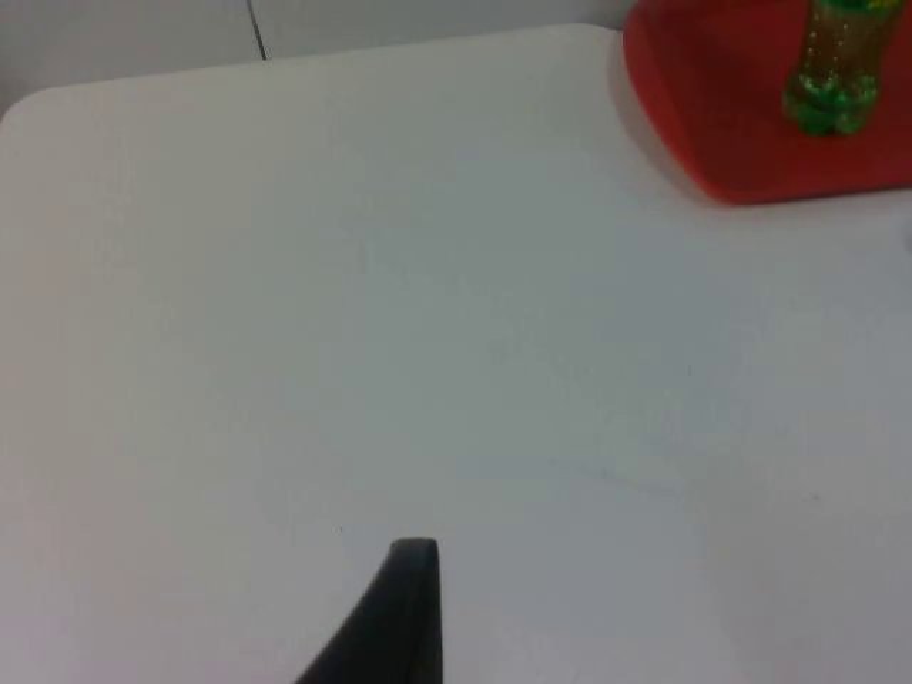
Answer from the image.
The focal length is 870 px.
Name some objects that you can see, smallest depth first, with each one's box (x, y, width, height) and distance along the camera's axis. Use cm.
- green plastic bottle: [784, 0, 121, 135]; 58.9 cm
- red tray: [624, 0, 288, 204]; 67.7 cm

